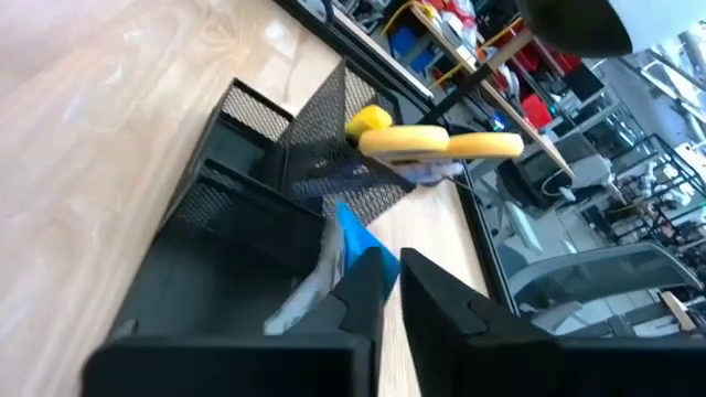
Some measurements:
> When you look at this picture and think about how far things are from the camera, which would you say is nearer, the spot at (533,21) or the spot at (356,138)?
The spot at (356,138).
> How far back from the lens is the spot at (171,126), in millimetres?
242 mm.
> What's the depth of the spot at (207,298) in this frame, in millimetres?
190 mm.
